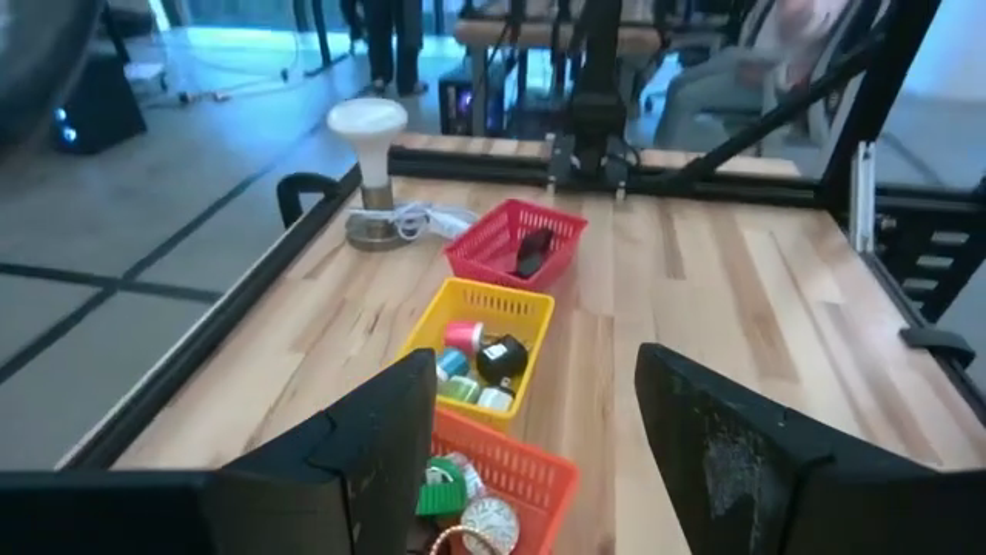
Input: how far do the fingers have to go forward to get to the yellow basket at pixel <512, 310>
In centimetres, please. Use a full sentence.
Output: The gripper's remaining advance to be level with the yellow basket at pixel <512, 310> is 36.5 centimetres.
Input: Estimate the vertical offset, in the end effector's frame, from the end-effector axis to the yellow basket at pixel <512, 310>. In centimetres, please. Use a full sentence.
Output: In the end effector's frame, the vertical correction needed to align with the yellow basket at pixel <512, 310> is 14.2 centimetres down.
